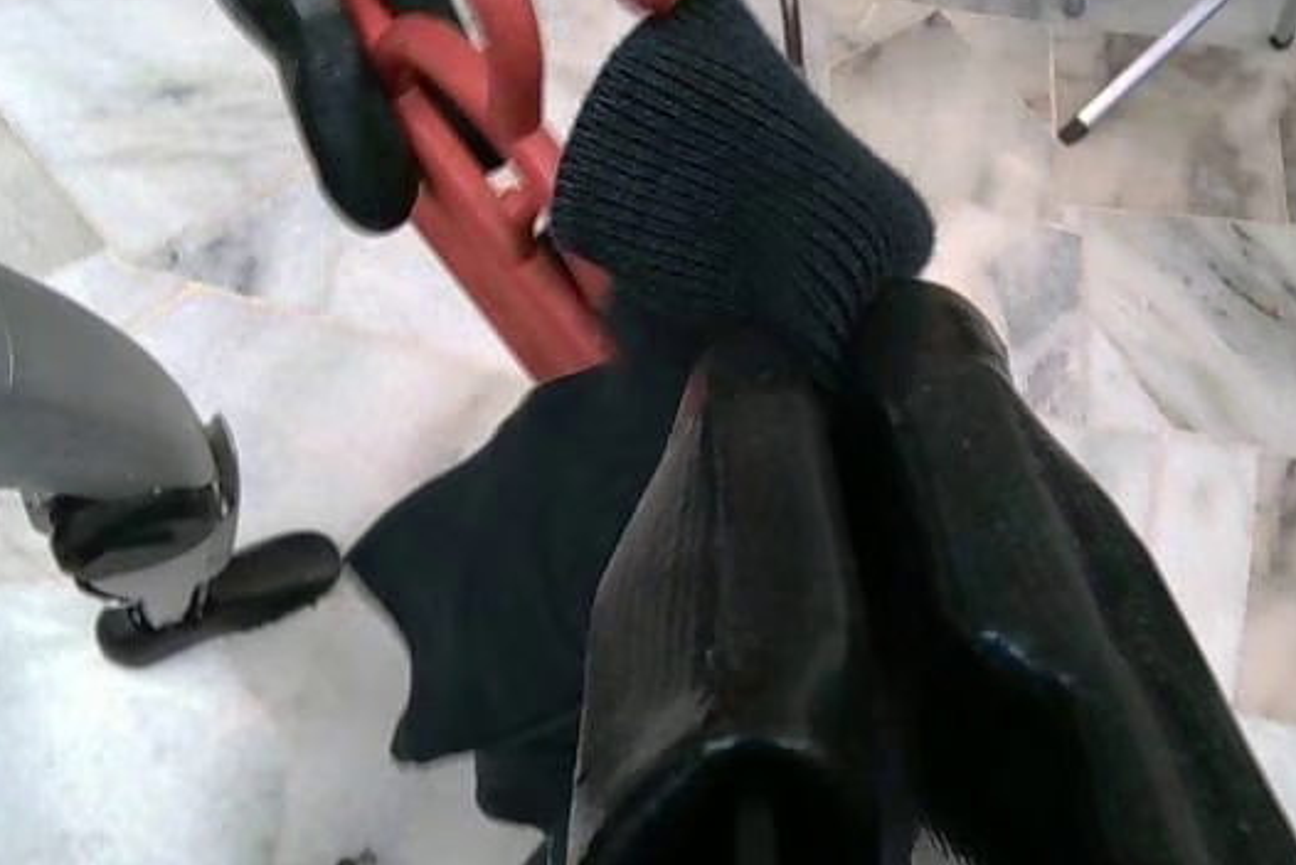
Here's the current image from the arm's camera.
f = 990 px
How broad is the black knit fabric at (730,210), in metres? About 0.023m.
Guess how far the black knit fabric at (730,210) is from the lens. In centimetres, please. About 8.4cm.
